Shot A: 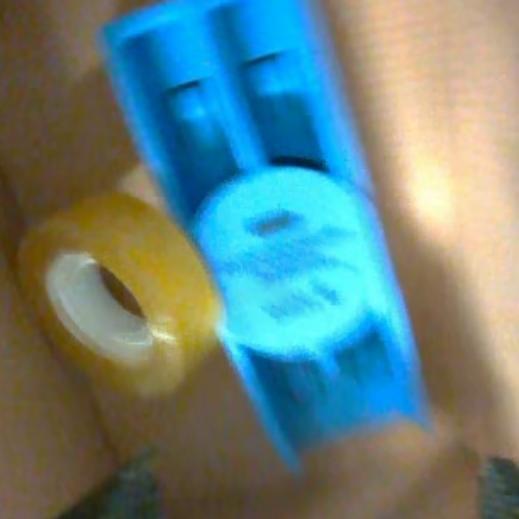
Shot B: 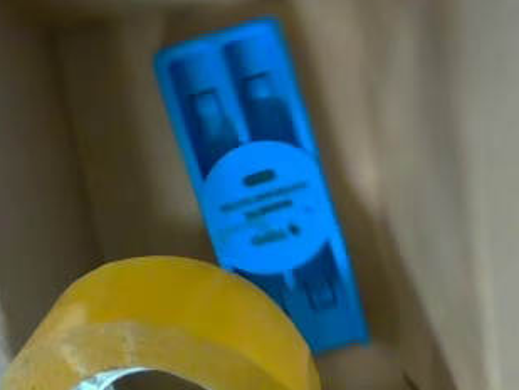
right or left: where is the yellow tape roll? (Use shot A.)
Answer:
Left
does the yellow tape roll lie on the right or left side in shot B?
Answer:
Left
